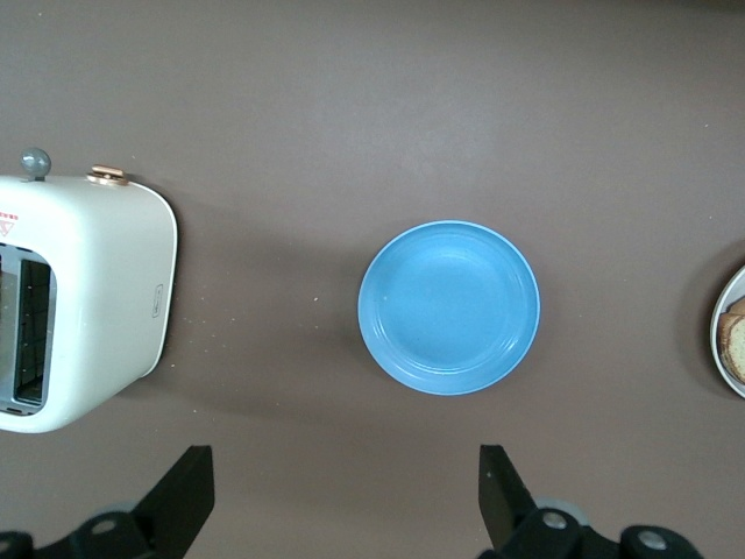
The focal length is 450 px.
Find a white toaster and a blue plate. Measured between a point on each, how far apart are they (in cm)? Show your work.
White toaster: at (89, 241), depth ≈ 36.9 cm
Blue plate: at (448, 308), depth ≈ 51.4 cm
Offset across the image ≈ 32.6 cm
Depth offset = 51.4 − 36.9 = 14.5 cm
Straight-line distance = √(offset across the image² + depth offset²) = √(32.6² + 14.5²) = 35.7 cm
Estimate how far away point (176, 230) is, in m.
0.503
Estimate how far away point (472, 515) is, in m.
0.573
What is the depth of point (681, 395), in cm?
52.9
